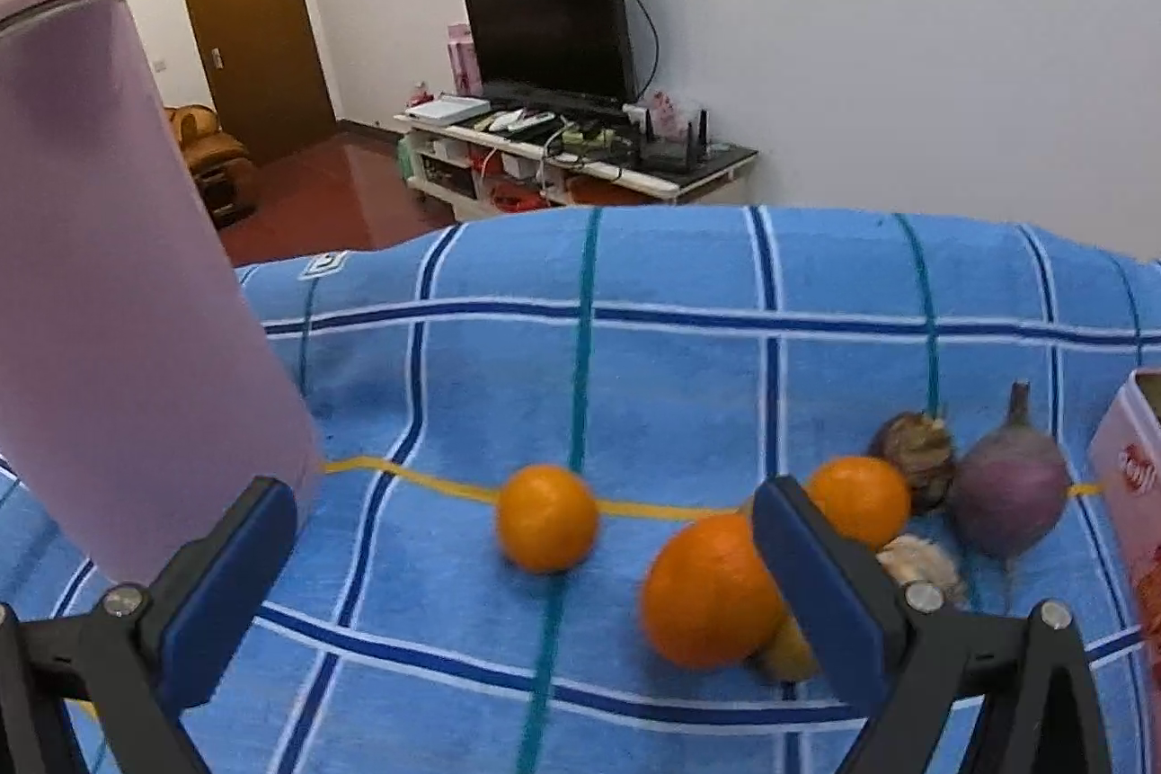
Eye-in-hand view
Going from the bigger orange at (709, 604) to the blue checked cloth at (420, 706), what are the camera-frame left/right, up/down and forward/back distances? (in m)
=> 0.083 m to the left / 0.045 m down / 0.013 m forward
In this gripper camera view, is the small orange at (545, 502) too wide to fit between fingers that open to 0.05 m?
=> no
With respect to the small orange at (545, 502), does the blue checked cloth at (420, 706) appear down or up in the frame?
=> down
